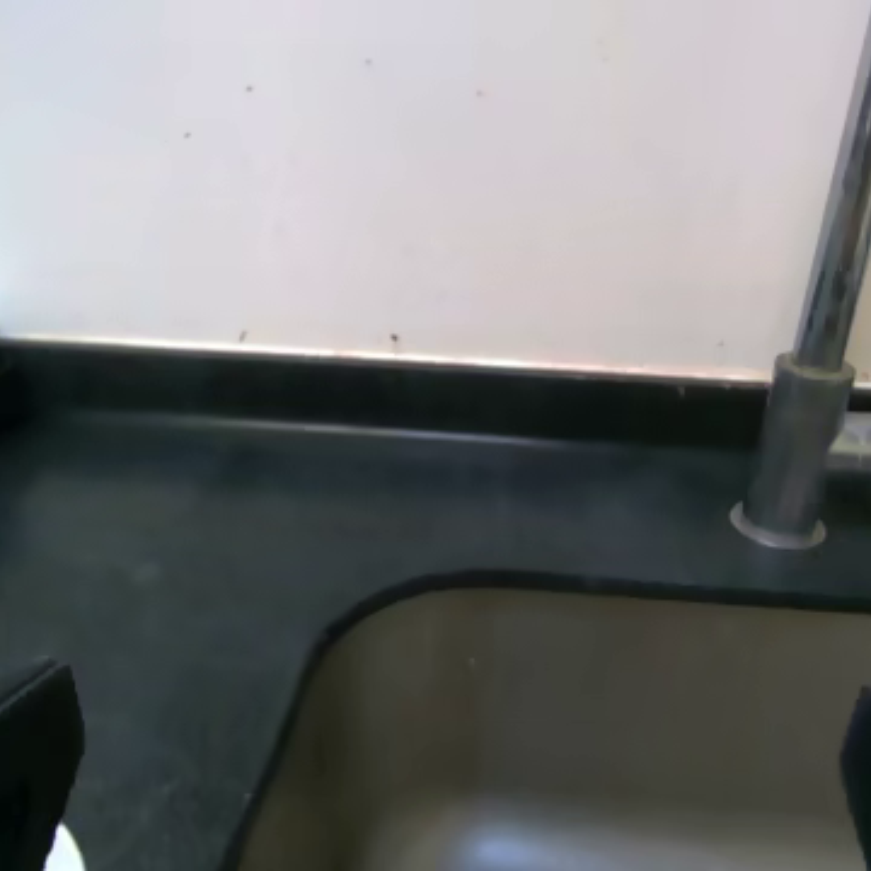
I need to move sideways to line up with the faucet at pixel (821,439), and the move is 16.3 centimetres right.
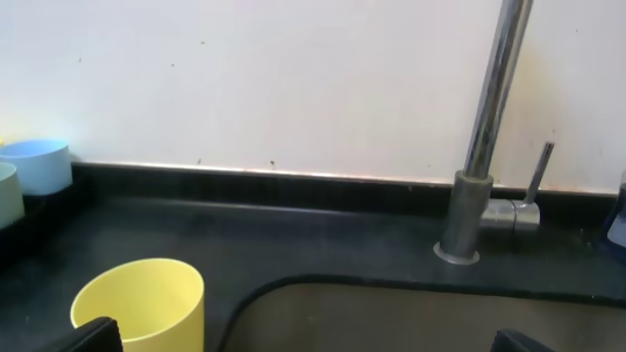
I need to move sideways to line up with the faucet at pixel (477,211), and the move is 16.3 centimetres right.
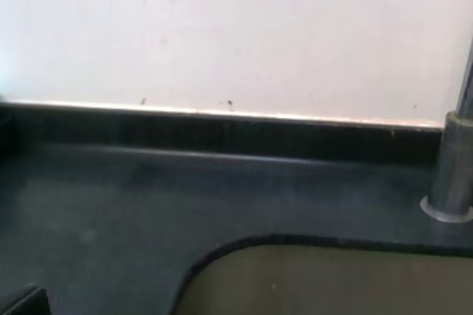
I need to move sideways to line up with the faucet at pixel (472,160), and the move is 16.3 centimetres right.
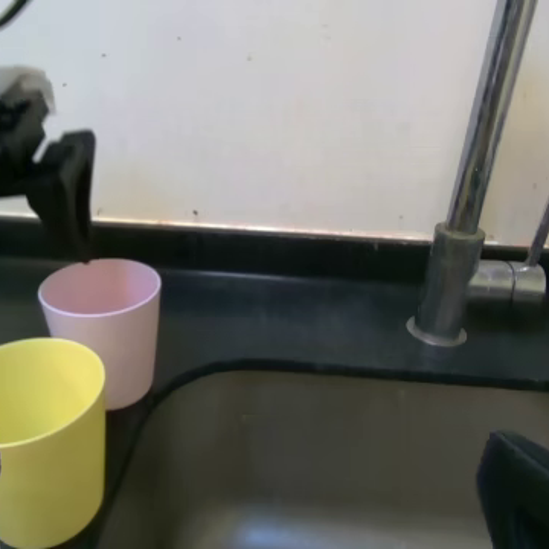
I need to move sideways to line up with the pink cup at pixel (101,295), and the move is 10.2 centimetres left.
